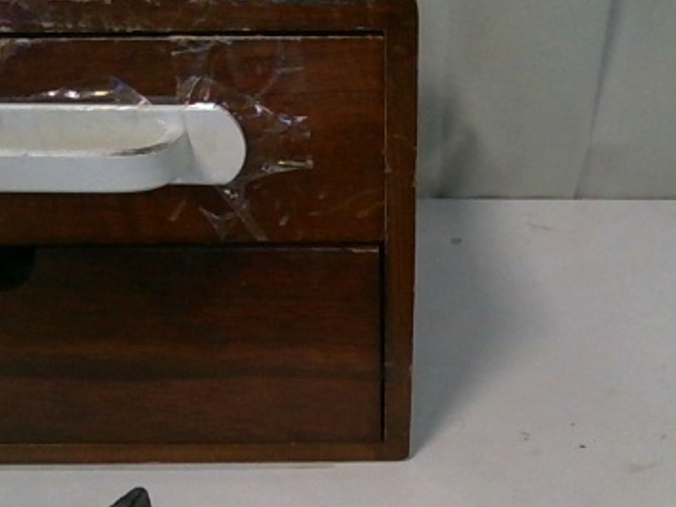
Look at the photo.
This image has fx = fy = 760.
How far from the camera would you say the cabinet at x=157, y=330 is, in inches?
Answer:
13.1 inches.
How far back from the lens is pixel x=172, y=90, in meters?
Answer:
0.288 meters.
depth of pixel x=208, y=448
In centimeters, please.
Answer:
36.2 centimeters.
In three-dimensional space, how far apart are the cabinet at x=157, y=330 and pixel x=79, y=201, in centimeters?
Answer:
6.3 centimeters.
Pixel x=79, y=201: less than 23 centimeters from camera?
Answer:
No.
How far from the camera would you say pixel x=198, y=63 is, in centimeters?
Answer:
28.3 centimeters.
